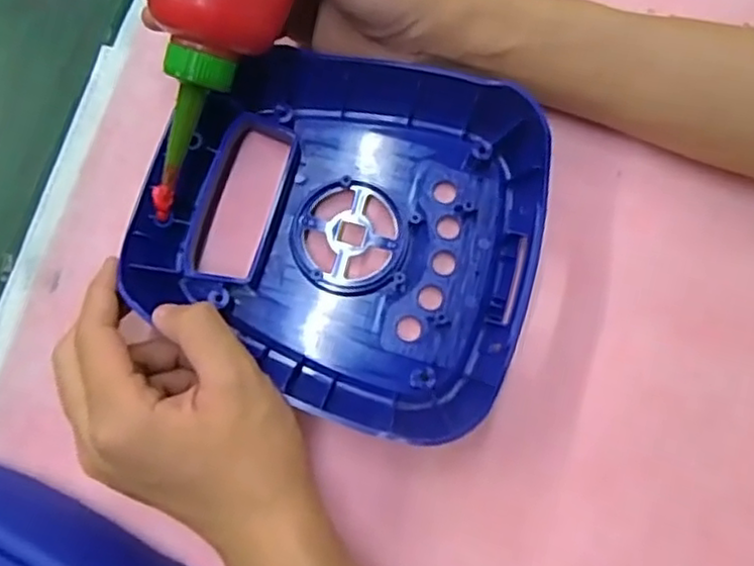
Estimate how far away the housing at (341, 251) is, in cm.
32.4
